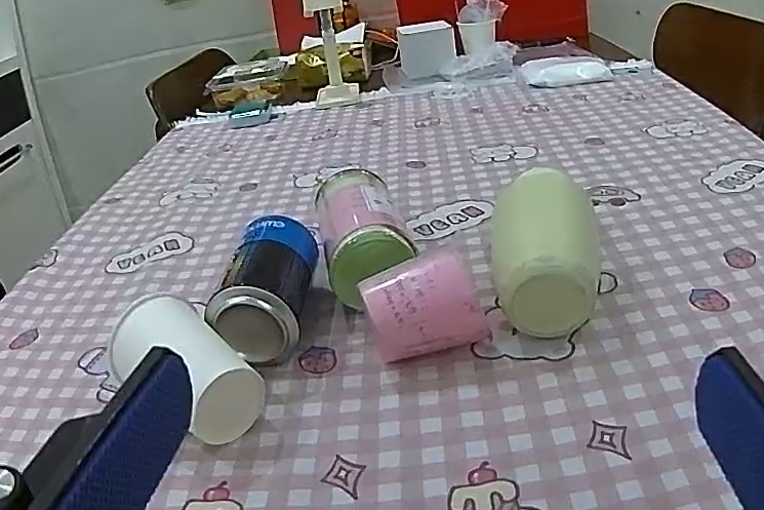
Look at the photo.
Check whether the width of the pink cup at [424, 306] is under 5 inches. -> yes
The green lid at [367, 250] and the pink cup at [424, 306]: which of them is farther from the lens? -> The green lid lies farther out.
